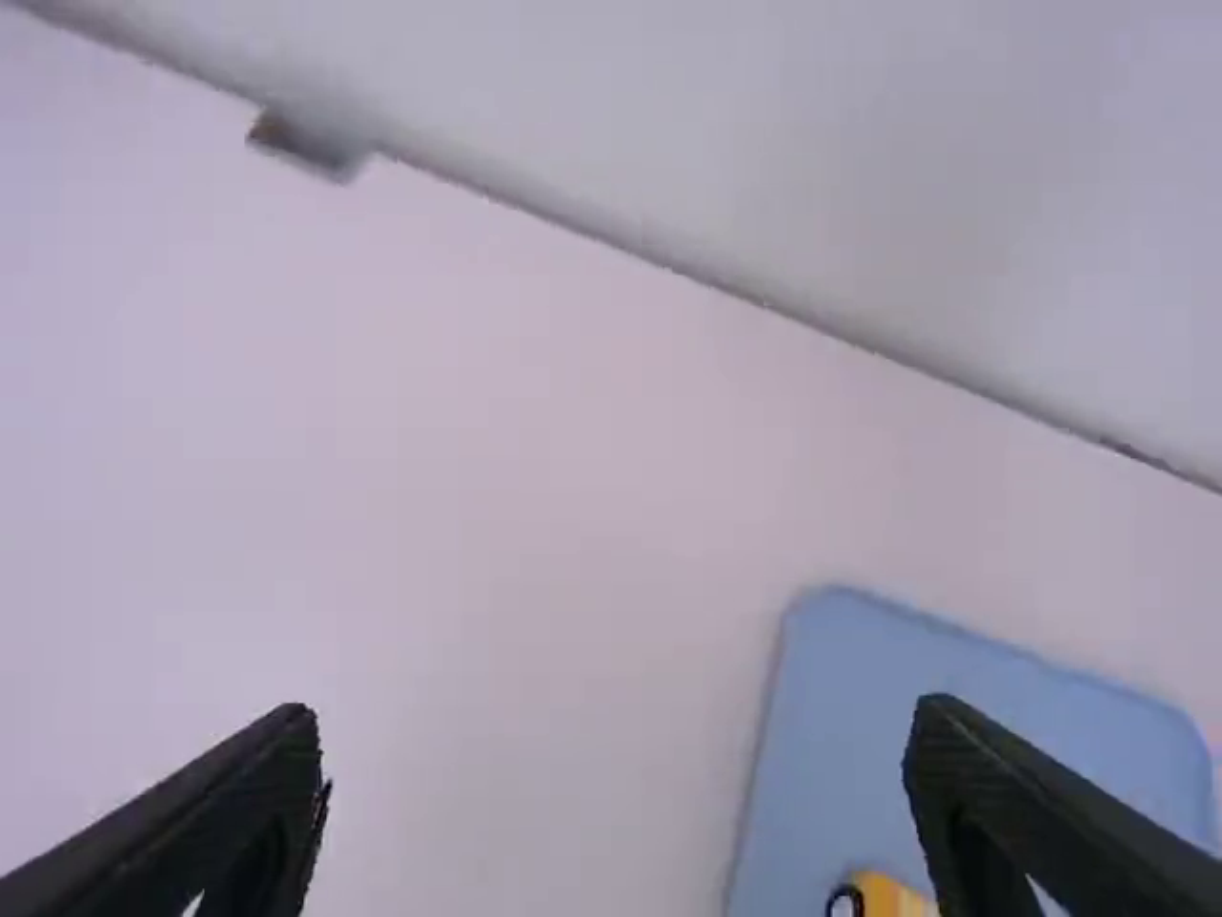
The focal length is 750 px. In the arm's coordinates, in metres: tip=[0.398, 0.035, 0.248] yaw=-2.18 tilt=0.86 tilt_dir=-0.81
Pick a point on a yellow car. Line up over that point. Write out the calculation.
Yellow car: at (871, 887)
Where the gripper would land: (486, 765)
Offset right in the picture ≈ 0.181 m
Offset up in the picture ≈ -0.055 m
Picture right, in the arm's axes = (cos(yaw), sin(yaw)) = (cos(-2.18), sin(-2.18)) = (-0.572, -0.820)
Picture up, in the arm's axes = (-sin(yaw), cos(yaw)) = (0.820, -0.572)
Move = offset right * picture right + offset up * picture up = 0.181 * (-0.572, -0.820) + (-0.055) * (0.820, -0.572) = (-0.149, -0.117) m
Target = tip + move = (0.398, 0.035) + (-0.149, -0.117) = (0.249, -0.082) m
Length of the move = sqrt((-0.149)^2 + (-0.117)^2) = 0.189 m
Lined up before moving (within 0.02 m)? 0.189 >= 0.02, so no
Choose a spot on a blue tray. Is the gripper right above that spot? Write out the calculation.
Blue tray: at (829, 816)
Where the gripper would land: (486, 765)
Offset right in the picture ≈ 0.175 m
Offset up in the picture ≈ -0.025 m
Picture right, in the arm's axes = (cos(yaw), sin(yaw)) = (cos(-2.18), sin(-2.18)) = (-0.572, -0.820)
Picture up, in the arm's axes = (-sin(yaw), cos(yaw)) = (0.820, -0.572)
Move = offset right * picture right + offset up * picture up = 0.175 * (-0.572, -0.820) + (-0.025) * (0.820, -0.572) = (-0.121, -0.129) m
Target = tip + move = (0.398, 0.035) + (-0.121, -0.129) = (0.277, -0.094) m
Length of the move = sqrt((-0.121)^2 + (-0.129)^2) = 0.177 m
Lined up (within 0.02 m)? 0.177 >= 0.02, so no
